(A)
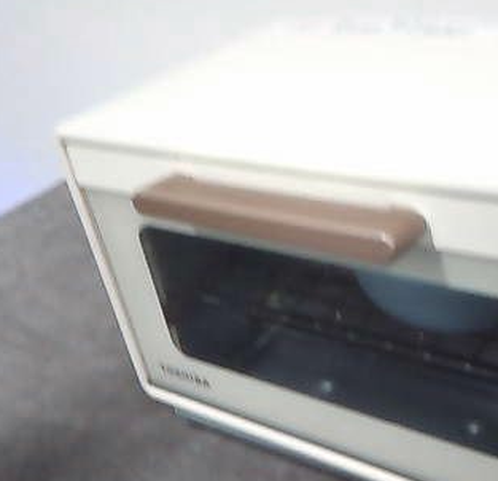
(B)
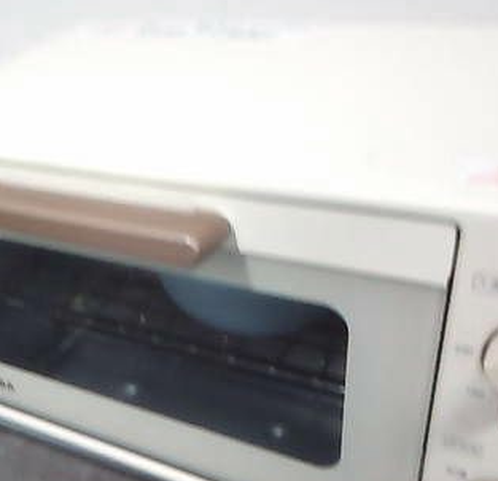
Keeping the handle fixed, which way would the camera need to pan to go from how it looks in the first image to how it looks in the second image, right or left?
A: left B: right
B
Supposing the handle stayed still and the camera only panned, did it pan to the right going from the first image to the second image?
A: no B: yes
B
